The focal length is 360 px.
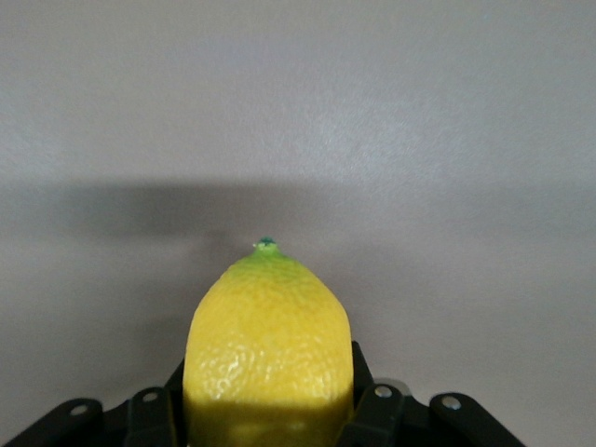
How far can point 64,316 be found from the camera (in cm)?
18.6

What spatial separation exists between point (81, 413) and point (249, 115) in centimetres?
13.7

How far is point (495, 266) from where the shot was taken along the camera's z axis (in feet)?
0.63

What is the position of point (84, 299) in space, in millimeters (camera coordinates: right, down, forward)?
(-112, 39, 186)

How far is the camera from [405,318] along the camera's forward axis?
19.4 cm

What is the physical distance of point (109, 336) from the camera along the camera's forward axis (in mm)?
189

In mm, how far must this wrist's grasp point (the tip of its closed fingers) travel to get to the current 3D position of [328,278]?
48

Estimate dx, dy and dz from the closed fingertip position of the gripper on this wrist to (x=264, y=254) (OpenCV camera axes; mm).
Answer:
(-2, -49, -31)

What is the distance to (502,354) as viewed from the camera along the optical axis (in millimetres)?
199

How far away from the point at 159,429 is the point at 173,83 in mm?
150

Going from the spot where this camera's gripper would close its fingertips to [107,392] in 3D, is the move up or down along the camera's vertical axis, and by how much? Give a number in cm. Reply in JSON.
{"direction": "down", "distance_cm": 3.1}

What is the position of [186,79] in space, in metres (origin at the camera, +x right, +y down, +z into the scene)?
(-0.055, -0.071, 0.175)

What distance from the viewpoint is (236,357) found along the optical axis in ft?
0.34

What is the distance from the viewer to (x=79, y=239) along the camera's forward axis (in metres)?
0.18

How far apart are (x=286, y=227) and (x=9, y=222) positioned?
0.14m

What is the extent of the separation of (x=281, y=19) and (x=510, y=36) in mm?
115

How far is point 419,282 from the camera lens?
0.19 meters

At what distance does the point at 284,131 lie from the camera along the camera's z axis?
7.07 inches

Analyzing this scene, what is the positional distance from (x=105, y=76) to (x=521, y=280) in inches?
9.38

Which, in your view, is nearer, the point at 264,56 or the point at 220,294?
the point at 220,294

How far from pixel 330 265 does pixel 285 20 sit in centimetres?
12.4

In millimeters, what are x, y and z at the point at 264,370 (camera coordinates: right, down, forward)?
(-10, 40, 100)

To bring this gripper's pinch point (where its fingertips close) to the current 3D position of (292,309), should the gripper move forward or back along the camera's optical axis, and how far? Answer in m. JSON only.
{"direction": "back", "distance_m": 0.054}
